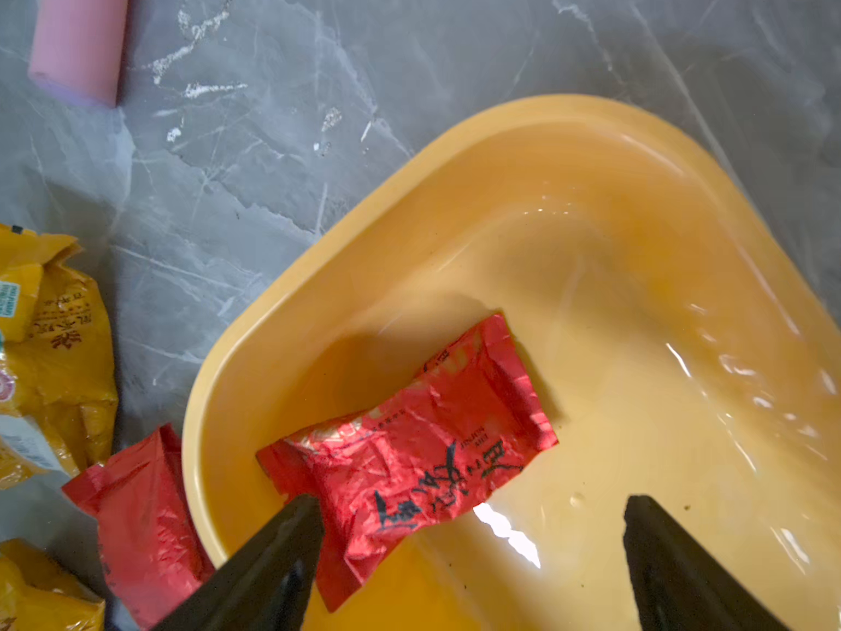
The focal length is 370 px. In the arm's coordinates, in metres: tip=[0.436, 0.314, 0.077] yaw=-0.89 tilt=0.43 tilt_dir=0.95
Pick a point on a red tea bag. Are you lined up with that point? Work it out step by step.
Red tea bag: pixel (398, 465)
Spot straight below the gripper: (479, 459)
Gap right in the picture ≈ -0.025 m
Gap up in the picture ≈ 0.001 m
Picture right, in the arm's axes = (cos(yaw), sin(yaw)) = (cos(-0.89), sin(-0.89)) = (0.629, -0.777)
Picture up, in the arm's axes = (-sin(yaw), cos(yaw)) = (0.777, 0.629)
Move = gap right * picture right + gap up * picture up = -0.025 * (0.629, -0.777) + 0.001 * (0.777, 0.629) = (-0.015, 0.020) m
Target = tip + move = (0.436, 0.314) + (-0.015, 0.020) = (0.421, 0.334) m
Length of the move = sqrt((-0.015)^2 + 0.020^2) = 0.025 m
Lined up (within 0.02 m)? 0.025 >= 0.02, so no
